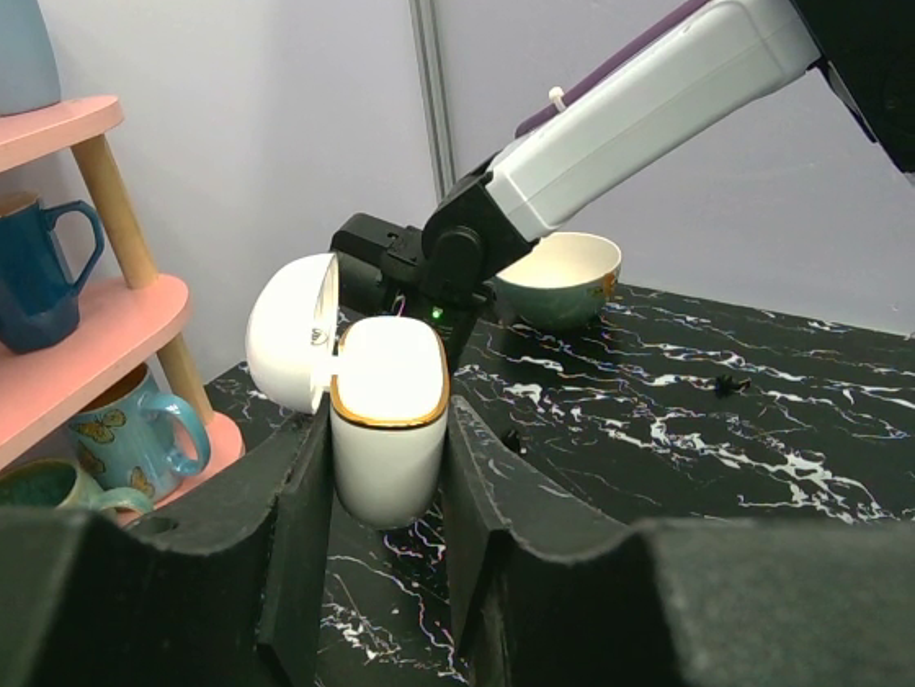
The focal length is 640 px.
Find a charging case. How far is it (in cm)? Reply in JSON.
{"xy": [386, 378], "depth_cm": 12.4}
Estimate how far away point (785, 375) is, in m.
0.629
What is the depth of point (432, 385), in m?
0.123
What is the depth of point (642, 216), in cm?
85.2
